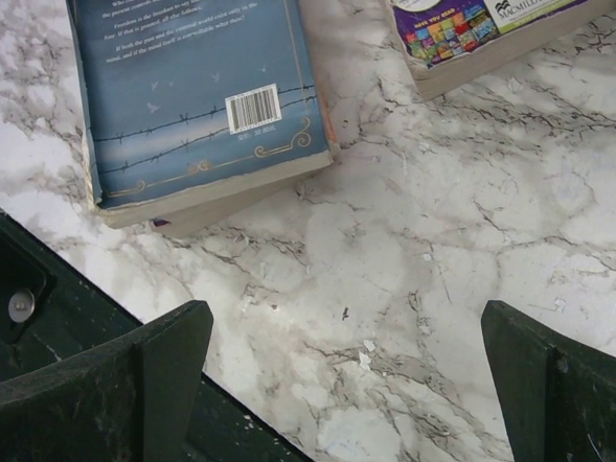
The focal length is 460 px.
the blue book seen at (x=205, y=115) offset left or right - left: 3 inches
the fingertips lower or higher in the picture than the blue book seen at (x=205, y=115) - lower
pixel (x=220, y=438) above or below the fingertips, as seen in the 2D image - below
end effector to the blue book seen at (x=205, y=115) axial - 6 inches
